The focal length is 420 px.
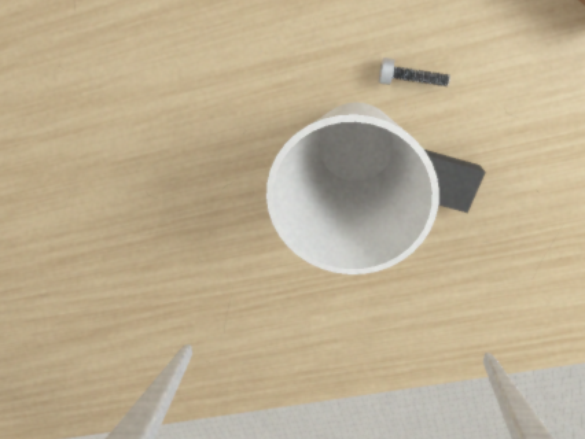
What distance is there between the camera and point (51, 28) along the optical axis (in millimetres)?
283

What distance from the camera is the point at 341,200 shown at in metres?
0.265

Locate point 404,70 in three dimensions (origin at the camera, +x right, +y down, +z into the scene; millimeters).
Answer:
(68, -90, 249)

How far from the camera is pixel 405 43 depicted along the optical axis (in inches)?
9.87

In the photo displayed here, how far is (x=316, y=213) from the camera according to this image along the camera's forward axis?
24.2 cm

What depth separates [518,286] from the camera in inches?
12.12

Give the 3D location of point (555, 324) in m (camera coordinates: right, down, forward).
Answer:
(0.212, 0.085, 0.317)

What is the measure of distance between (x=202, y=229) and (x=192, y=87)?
104mm

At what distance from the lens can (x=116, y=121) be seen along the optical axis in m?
0.303

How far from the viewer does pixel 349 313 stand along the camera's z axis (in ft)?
1.122

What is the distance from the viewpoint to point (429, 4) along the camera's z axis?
0.240 meters

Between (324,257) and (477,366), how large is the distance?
22.1 cm
